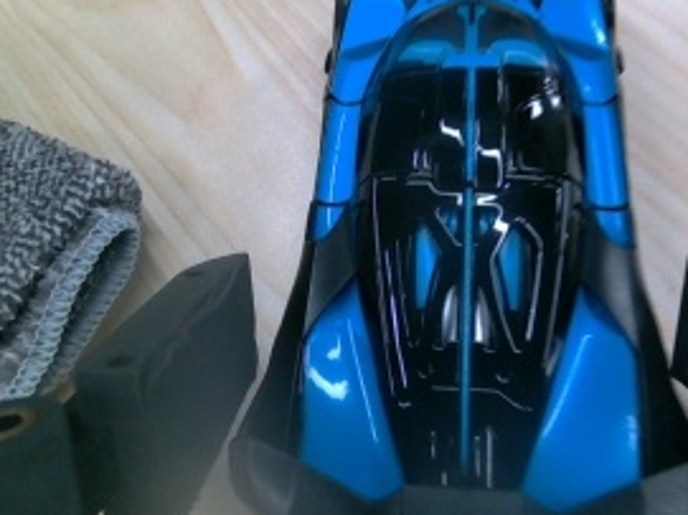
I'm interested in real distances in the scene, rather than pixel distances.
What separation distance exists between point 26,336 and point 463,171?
0.301ft

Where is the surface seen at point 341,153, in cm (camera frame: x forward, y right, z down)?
(11.2, 0.0, -2.1)

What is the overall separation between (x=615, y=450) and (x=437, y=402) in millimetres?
25

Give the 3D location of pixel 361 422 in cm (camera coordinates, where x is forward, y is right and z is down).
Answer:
(7.7, 0.3, 2.3)

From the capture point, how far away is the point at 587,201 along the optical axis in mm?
97

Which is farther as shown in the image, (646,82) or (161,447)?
(646,82)

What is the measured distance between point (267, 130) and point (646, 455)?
0.390ft

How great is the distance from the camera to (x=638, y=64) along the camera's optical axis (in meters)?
0.137

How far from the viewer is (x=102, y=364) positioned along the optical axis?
0.213ft

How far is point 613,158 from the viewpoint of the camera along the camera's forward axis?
0.329 ft

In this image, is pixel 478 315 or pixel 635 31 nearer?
pixel 478 315

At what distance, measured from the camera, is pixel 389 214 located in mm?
101

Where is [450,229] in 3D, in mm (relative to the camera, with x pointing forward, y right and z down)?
(84, 17, -4)

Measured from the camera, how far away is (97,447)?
0.216 feet

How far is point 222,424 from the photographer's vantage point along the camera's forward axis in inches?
3.42

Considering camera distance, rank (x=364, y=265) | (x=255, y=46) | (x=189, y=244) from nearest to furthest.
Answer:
(x=364, y=265) → (x=189, y=244) → (x=255, y=46)

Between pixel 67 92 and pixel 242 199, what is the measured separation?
2.82 inches

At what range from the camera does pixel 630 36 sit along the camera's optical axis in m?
0.141

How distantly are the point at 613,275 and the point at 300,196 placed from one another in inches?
3.07

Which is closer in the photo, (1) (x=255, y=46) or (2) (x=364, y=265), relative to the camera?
(2) (x=364, y=265)

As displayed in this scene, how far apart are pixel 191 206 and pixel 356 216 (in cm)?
5.9

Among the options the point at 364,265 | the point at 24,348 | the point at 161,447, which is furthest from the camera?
the point at 24,348

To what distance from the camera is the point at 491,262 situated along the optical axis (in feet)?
0.265
